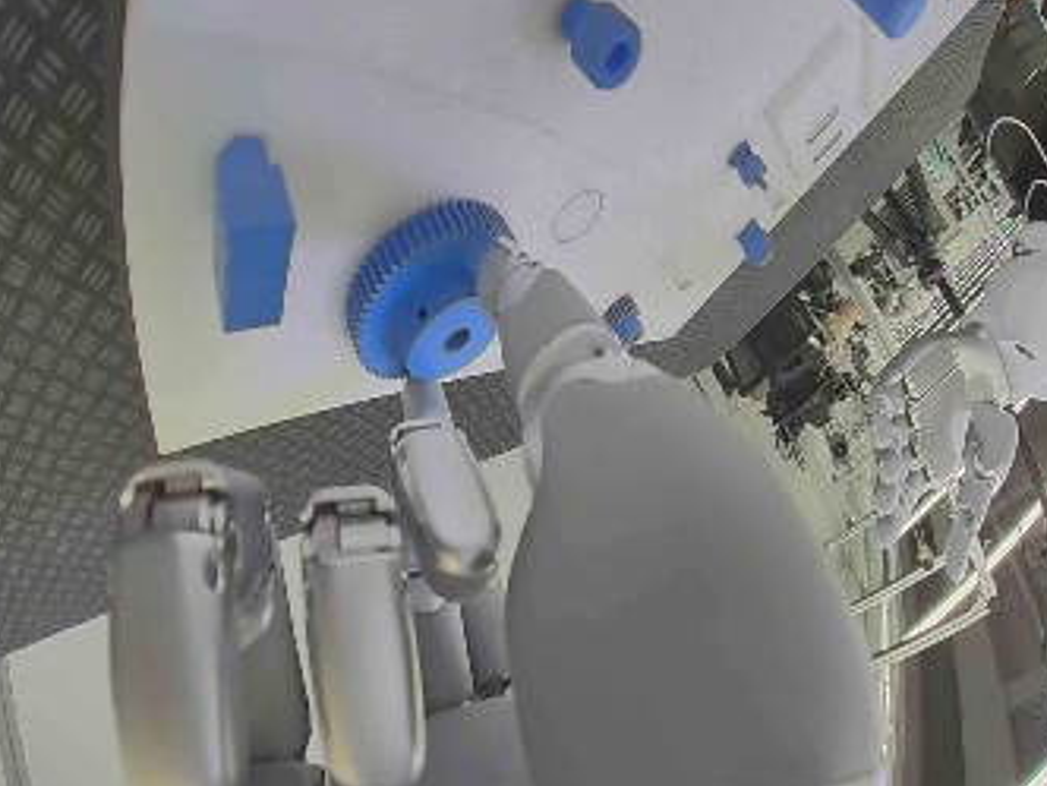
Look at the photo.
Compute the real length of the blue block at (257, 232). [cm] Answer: 3.2 cm.
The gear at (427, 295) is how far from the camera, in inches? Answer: 4.9 in.
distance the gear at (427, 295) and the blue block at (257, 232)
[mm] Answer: 65 mm.
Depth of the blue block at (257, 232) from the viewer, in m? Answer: 0.061 m.
